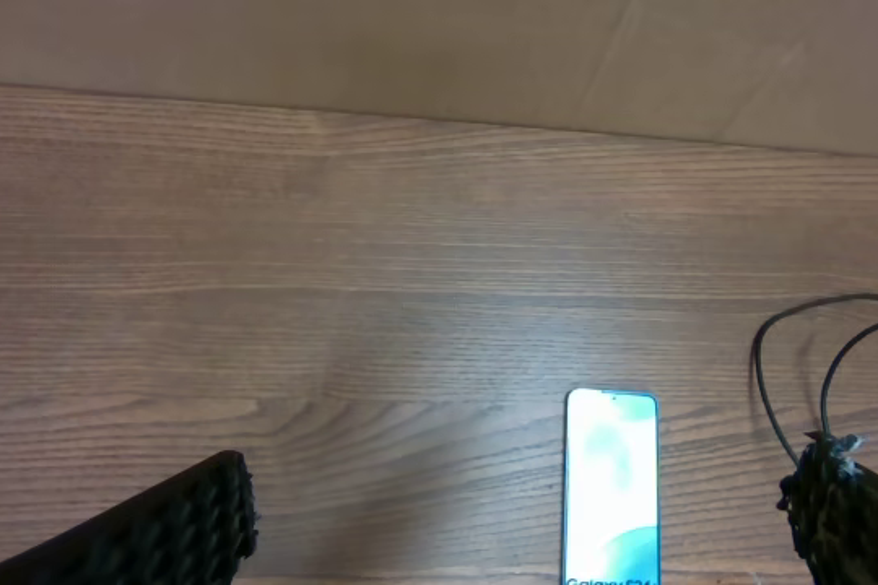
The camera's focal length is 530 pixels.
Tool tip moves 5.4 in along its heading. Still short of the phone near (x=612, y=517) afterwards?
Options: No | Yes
Yes
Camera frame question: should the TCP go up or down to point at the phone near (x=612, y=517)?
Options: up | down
down
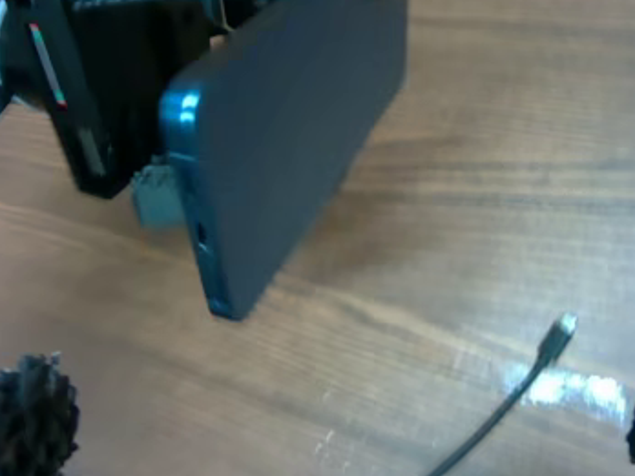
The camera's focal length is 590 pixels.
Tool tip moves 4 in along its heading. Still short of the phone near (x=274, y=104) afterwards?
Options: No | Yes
No
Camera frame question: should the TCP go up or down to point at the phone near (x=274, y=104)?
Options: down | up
up
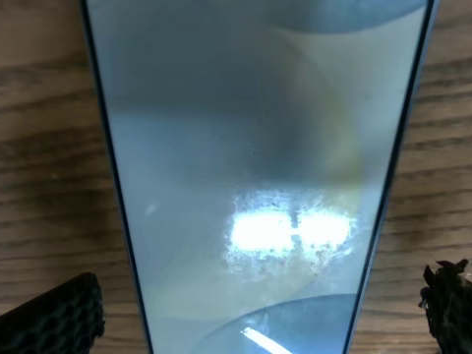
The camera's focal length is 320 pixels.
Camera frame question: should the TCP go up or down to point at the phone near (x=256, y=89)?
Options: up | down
up
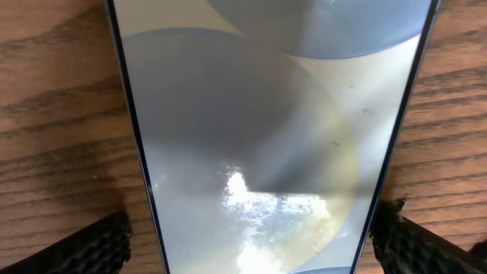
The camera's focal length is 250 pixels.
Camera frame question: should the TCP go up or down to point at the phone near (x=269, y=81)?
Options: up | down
up
